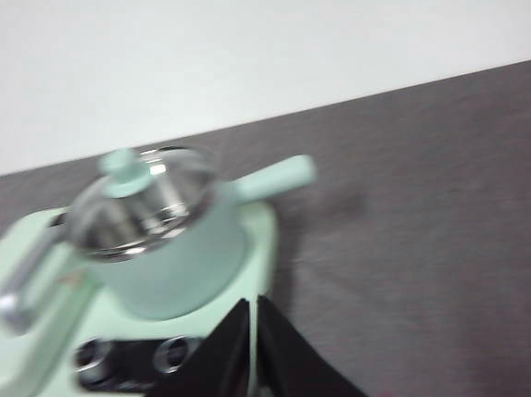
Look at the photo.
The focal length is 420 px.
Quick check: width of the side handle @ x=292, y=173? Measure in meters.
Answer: 0.027 meters
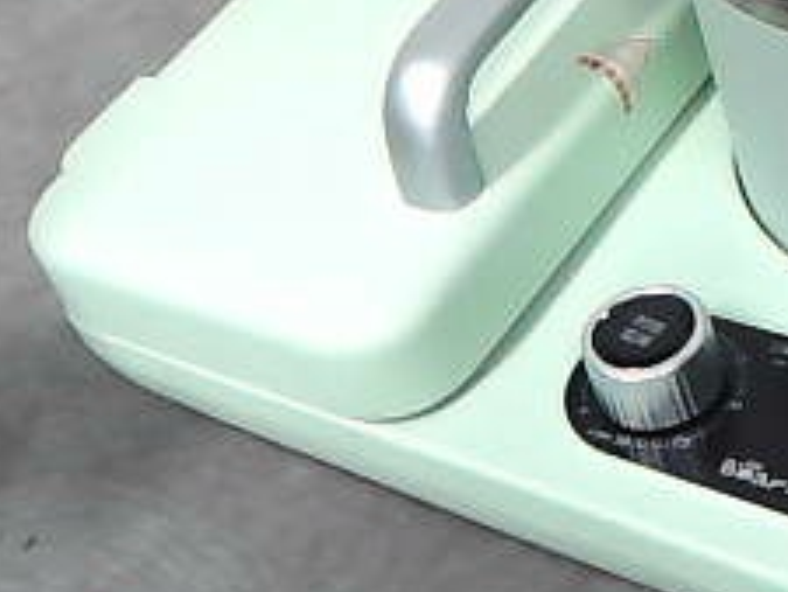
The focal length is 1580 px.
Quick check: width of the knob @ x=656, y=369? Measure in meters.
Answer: 0.032 meters
